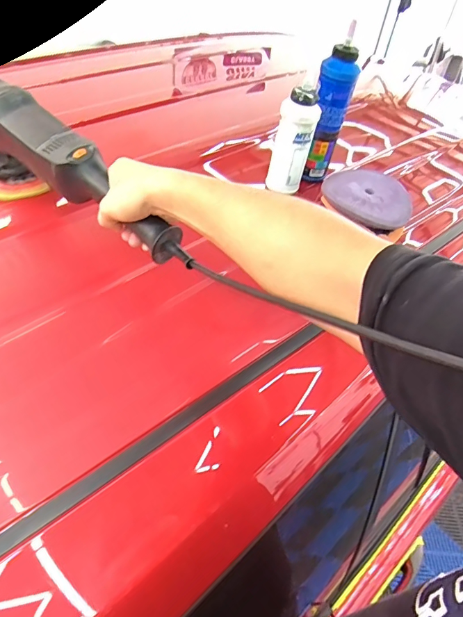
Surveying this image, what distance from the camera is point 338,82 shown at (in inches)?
25.57

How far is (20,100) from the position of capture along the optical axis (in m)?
0.541

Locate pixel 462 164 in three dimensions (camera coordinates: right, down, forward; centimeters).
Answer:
(105.3, -65.7, 187.3)

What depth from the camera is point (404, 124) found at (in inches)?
84.65

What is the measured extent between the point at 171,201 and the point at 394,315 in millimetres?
249

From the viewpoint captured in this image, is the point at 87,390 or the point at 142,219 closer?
the point at 142,219

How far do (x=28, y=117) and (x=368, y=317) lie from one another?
0.508m

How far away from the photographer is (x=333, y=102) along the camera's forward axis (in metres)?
0.667

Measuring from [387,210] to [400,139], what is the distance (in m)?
2.210

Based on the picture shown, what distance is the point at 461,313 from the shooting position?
234mm

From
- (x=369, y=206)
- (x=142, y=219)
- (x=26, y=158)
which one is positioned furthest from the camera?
(x=369, y=206)

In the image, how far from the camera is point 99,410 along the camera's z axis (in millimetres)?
727

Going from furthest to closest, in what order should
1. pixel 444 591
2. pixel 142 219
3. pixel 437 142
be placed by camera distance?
pixel 437 142
pixel 142 219
pixel 444 591

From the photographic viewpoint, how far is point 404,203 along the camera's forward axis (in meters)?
0.677

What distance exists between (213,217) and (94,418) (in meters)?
0.497

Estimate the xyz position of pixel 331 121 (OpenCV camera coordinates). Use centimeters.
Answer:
(16.6, -31.1, 68.2)

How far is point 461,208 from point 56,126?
8.075 ft

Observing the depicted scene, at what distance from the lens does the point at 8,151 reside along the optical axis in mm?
570

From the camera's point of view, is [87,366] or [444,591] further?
[87,366]

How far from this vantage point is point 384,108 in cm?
238.9

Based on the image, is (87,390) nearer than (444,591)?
No

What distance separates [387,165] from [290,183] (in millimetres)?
1924

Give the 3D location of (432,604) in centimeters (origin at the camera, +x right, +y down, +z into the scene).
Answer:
(12.8, 19.0, 26.3)
